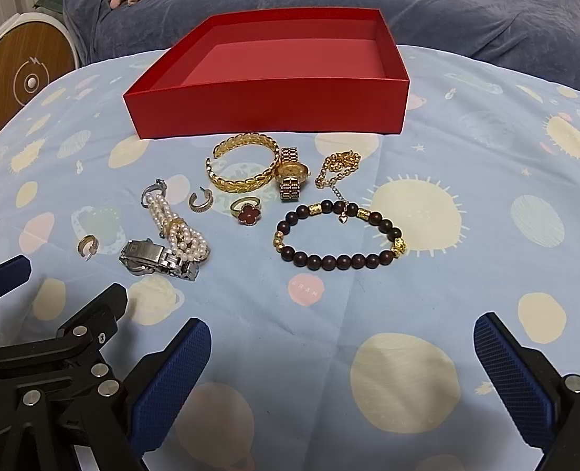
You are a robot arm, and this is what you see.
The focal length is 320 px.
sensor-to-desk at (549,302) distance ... 14 centimetres
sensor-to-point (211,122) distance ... 26 centimetres
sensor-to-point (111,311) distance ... 14 centimetres
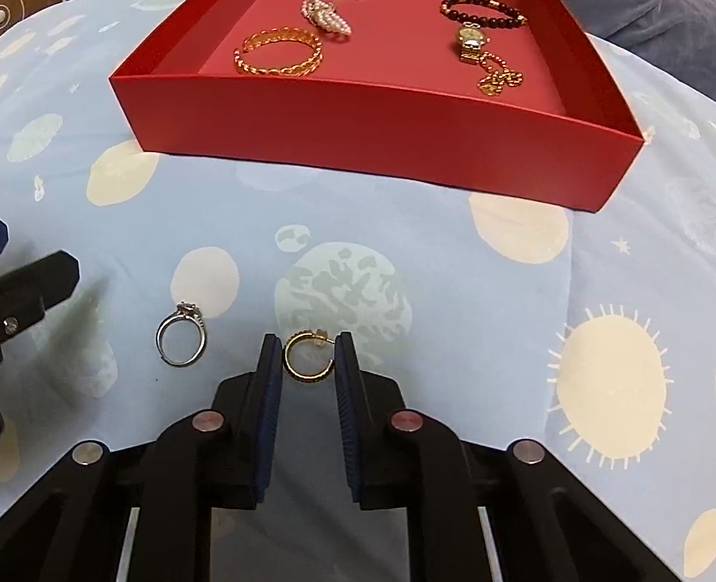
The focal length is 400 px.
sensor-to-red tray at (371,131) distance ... 15 centimetres
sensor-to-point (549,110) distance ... 21 centimetres
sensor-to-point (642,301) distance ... 15 centimetres
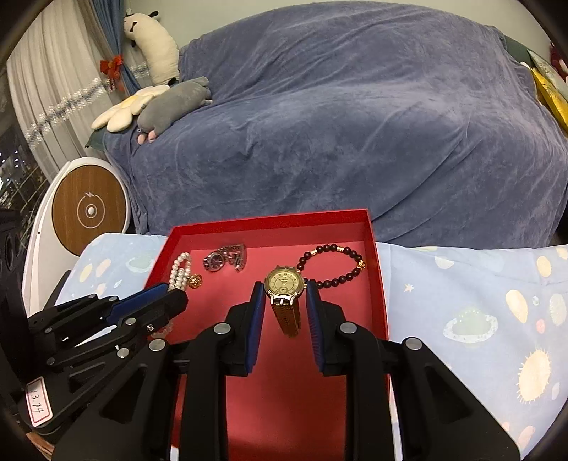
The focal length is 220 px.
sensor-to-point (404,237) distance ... 64 centimetres
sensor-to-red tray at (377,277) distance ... 17 centimetres
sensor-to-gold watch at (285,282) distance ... 12 centimetres
